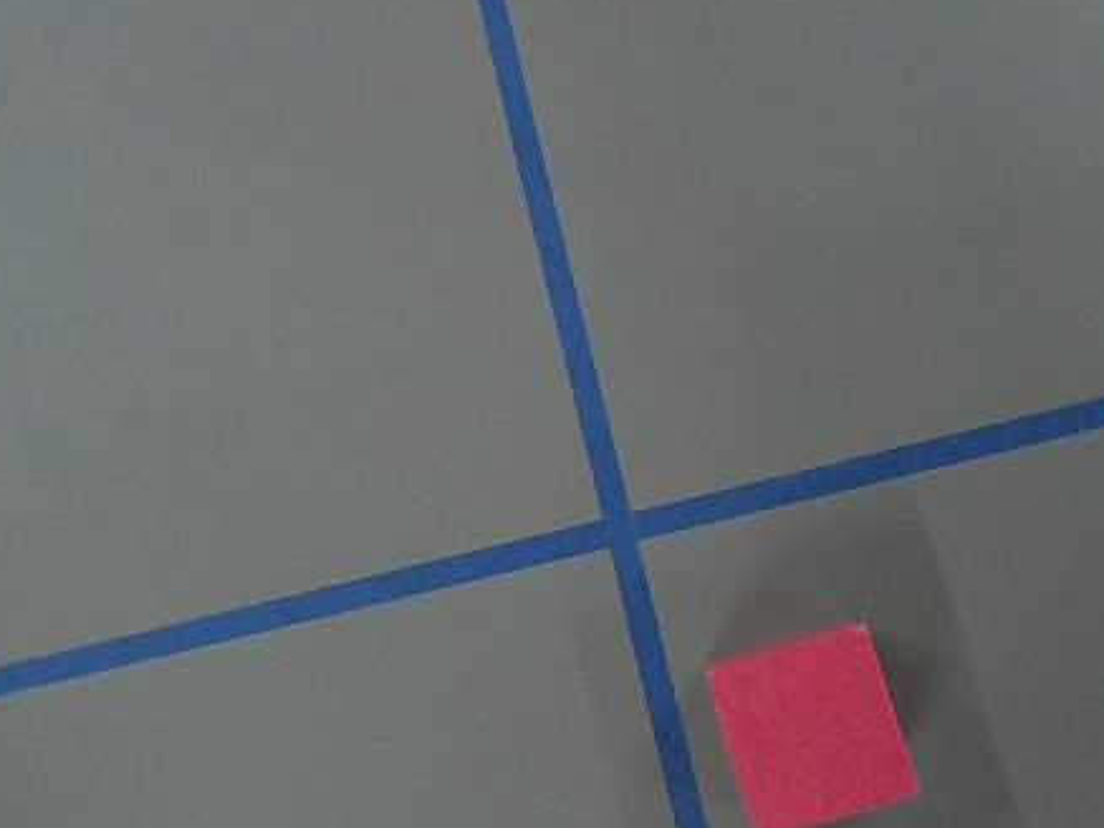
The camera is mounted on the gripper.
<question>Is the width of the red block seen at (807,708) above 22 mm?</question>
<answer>Yes</answer>
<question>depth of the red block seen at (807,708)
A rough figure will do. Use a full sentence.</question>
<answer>Relative to the camera, the red block seen at (807,708) sits at a depth of 340 mm.</answer>
